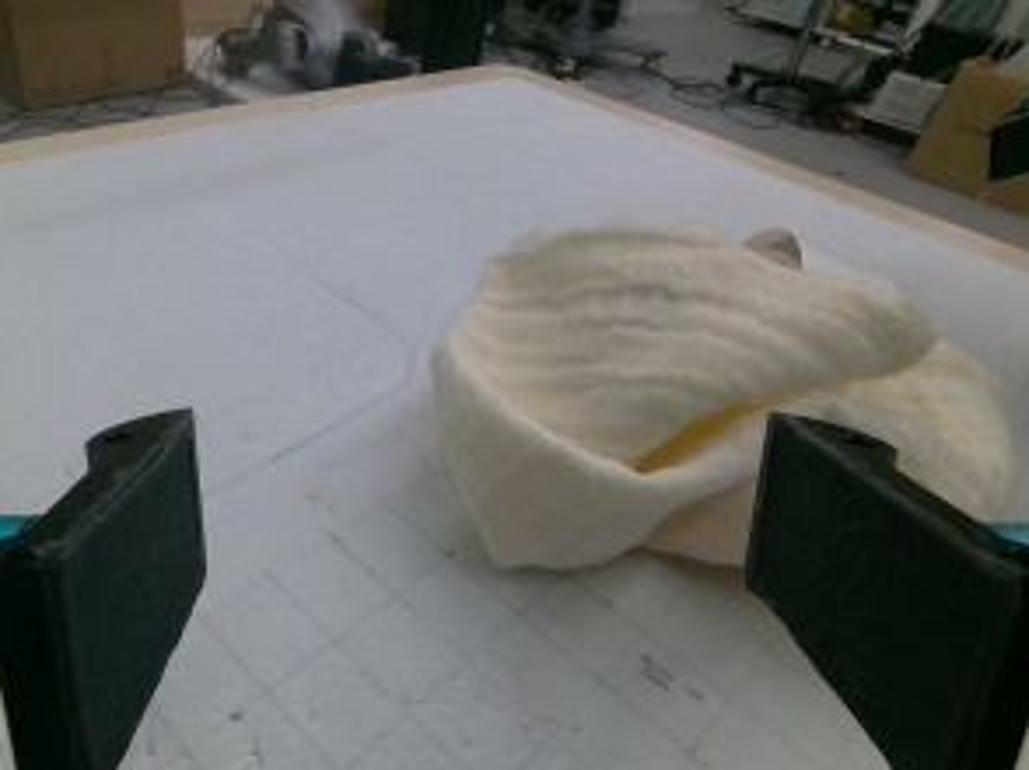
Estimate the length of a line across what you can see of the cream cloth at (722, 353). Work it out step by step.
Real span: about 7.9 cm
Edges: (720, 240), (727, 562)
Span in pixels = sqrt((727 - 720)^2 + (562 - 240)^2) = 322 px
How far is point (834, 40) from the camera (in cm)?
344.9
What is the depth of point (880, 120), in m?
2.82
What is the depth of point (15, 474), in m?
0.20
